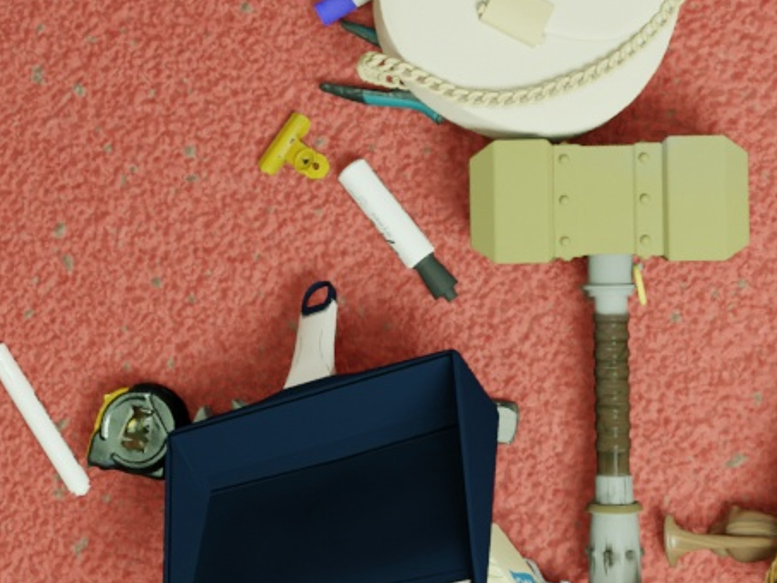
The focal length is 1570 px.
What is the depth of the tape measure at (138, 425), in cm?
118.9
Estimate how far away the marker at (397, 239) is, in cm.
117.6
